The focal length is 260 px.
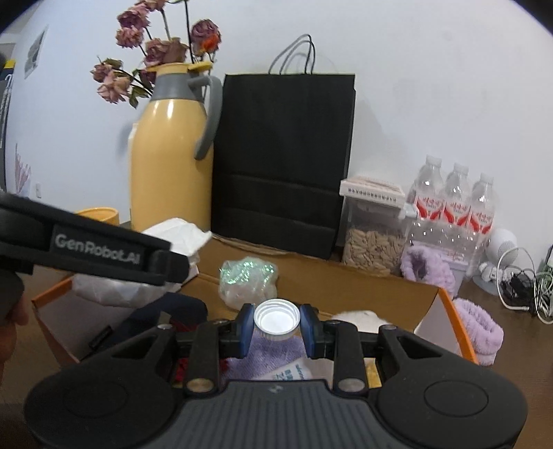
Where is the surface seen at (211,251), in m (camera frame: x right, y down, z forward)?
(-0.087, 0.003, 0.331)

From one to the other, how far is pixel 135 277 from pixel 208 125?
299mm

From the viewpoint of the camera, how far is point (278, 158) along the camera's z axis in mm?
432

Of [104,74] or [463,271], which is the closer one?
[463,271]

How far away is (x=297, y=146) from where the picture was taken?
0.413m

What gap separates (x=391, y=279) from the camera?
0.859 feet

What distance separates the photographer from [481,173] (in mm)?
383

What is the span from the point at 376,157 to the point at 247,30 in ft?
1.440

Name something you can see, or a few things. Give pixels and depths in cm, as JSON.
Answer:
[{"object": "shiny crinkled wrapper", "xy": [247, 276], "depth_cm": 26.9}, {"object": "white ribbed cap", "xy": [277, 319], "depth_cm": 13.7}]

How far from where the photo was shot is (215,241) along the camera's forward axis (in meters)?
0.323

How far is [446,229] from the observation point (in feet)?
1.383

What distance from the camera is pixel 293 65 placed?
0.458m

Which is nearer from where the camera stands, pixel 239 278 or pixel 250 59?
pixel 239 278

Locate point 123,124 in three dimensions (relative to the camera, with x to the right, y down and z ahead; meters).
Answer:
(-0.498, -0.404, 0.651)

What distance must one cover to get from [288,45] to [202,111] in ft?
0.972

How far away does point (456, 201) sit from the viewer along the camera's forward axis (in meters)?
0.401

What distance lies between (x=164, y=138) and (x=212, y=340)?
0.334m

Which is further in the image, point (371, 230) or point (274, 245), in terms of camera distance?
point (274, 245)
